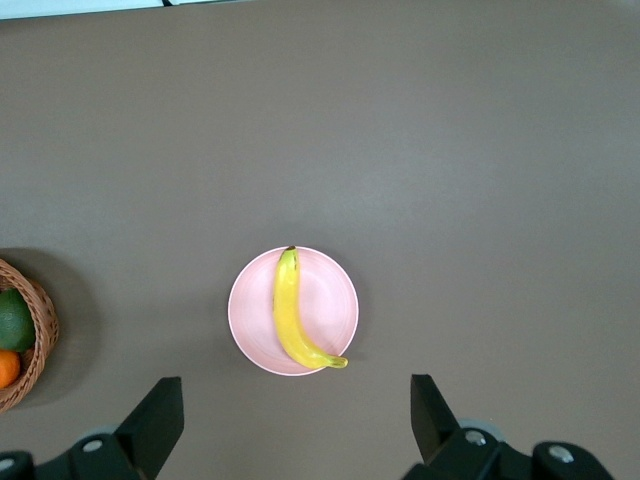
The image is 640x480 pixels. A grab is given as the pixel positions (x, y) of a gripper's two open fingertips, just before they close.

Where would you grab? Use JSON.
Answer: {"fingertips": [[267, 301], [308, 314]]}

